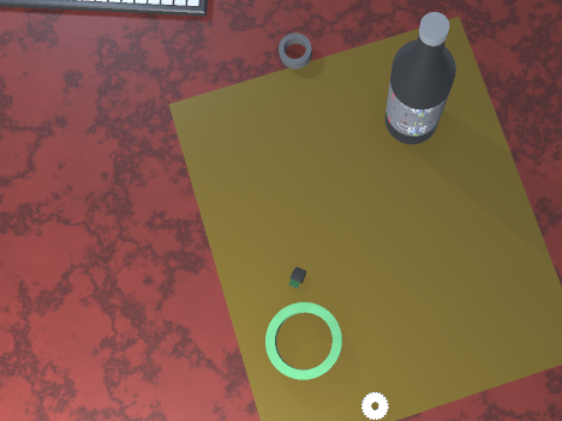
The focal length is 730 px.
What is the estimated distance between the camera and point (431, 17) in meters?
0.734

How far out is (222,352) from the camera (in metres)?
0.988

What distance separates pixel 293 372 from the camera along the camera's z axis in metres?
0.950

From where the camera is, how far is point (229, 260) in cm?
101.1

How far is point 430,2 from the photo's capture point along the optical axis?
1058 mm

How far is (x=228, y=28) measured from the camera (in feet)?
3.543

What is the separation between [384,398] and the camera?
940 mm

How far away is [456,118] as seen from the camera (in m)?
1.020

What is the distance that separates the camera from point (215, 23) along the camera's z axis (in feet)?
3.554
